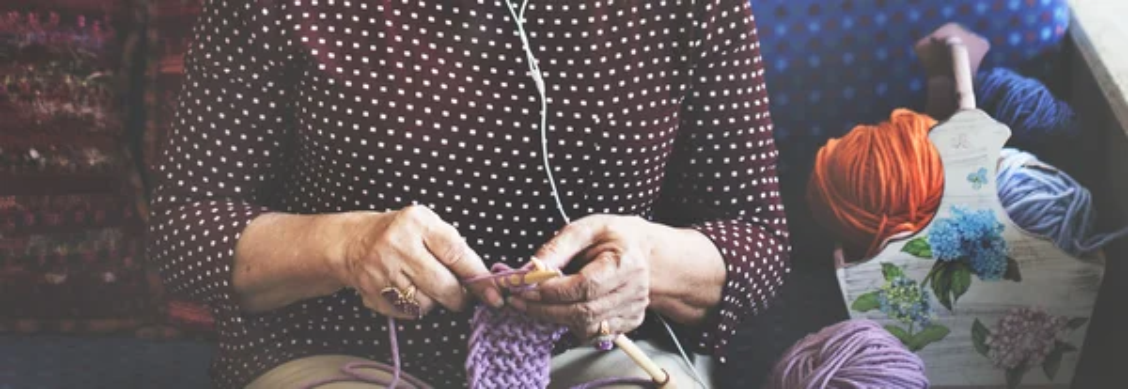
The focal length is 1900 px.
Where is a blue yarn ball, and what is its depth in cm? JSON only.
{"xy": [1025, 106], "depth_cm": 164.9}
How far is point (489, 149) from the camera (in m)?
1.35
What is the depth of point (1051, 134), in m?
1.67
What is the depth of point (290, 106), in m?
1.35
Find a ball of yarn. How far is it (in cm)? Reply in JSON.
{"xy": [877, 183], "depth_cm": 158.6}
